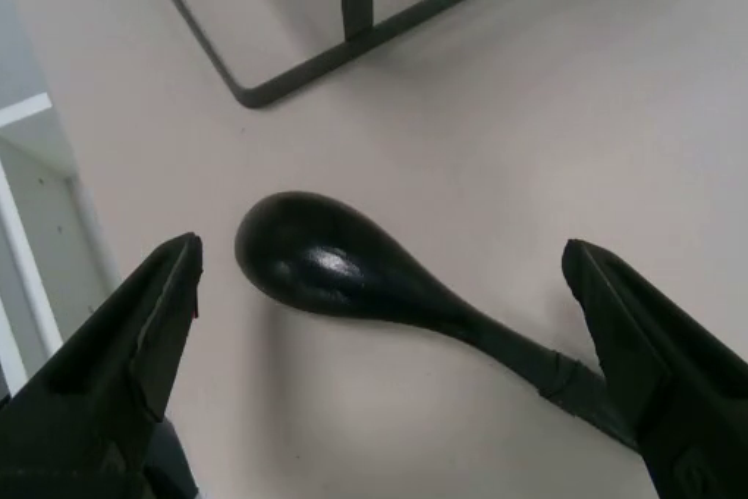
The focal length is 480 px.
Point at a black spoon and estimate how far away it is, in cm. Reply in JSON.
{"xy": [412, 300], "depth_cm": 16.1}
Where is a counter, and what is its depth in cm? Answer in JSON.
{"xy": [618, 132], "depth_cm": 21.6}
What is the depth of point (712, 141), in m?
0.221
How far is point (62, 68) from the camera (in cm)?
19.1
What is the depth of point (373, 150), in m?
0.199
